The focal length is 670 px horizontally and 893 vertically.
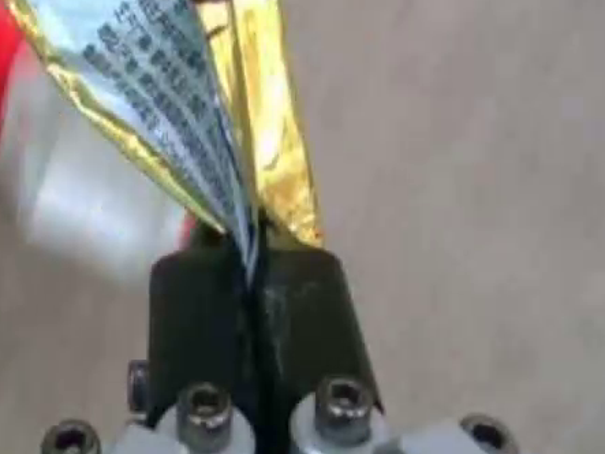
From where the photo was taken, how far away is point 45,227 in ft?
0.978

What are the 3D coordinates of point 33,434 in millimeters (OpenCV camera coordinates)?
(-117, 68, 273)

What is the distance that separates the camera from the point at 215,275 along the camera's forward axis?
0.408 feet

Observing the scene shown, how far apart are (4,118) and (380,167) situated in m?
0.223

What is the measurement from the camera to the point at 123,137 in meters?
0.129

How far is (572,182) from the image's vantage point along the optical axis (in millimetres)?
503

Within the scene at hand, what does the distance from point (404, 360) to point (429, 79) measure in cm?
15.0

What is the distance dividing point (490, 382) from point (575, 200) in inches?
5.52

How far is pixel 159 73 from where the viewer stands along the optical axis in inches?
4.99

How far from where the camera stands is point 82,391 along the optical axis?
289 millimetres

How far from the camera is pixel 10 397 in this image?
10.70 inches

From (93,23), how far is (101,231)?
0.191 m

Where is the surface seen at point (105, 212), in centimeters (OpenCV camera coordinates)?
(-9.2, -0.5, 30.0)

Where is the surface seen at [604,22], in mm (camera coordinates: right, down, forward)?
(231, -120, 579)

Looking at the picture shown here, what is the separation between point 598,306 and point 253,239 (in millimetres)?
405

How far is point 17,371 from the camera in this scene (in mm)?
276

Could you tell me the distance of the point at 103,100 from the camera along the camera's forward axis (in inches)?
4.99
